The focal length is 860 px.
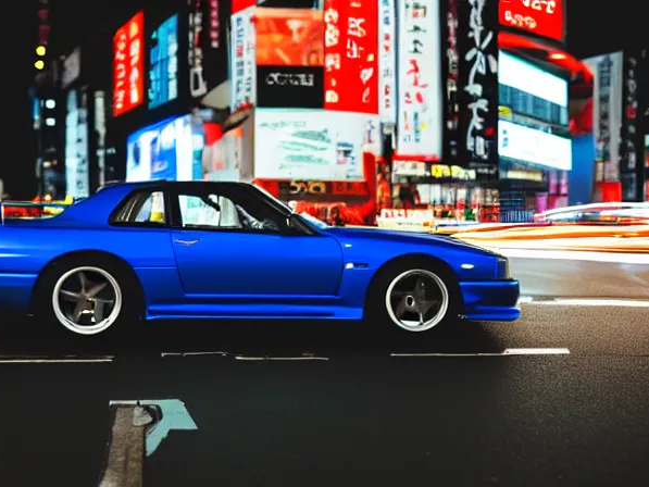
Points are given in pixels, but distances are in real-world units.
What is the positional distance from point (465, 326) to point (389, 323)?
49.4 inches

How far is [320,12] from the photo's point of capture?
46000 mm

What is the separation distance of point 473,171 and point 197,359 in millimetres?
49108

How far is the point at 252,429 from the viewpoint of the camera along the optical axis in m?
4.05

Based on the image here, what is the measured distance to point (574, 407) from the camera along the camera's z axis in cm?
454

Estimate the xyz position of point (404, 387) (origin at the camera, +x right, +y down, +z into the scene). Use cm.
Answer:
(47, 84, 505)

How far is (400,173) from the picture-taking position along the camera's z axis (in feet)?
166

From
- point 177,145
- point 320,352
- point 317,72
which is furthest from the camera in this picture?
point 177,145

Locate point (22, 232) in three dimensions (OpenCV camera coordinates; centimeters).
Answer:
(-234, -9, 664)

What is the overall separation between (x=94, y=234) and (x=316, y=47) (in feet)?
133

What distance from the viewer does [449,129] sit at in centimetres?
5100

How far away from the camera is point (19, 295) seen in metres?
6.62

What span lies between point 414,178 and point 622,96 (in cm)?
2948

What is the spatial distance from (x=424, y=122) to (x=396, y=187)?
4.37 m

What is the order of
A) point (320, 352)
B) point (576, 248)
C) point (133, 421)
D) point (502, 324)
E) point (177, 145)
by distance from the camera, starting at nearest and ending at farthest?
point (133, 421), point (320, 352), point (502, 324), point (576, 248), point (177, 145)

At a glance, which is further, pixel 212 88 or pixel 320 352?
pixel 212 88

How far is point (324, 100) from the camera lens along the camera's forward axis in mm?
45970

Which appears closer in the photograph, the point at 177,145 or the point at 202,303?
the point at 202,303

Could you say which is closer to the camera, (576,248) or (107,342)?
(107,342)

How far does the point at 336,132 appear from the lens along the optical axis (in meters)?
46.3

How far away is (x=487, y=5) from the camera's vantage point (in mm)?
52897

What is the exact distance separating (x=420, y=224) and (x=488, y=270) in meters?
29.1

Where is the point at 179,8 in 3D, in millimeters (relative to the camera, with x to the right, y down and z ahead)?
(-9438, -15361, 56174)
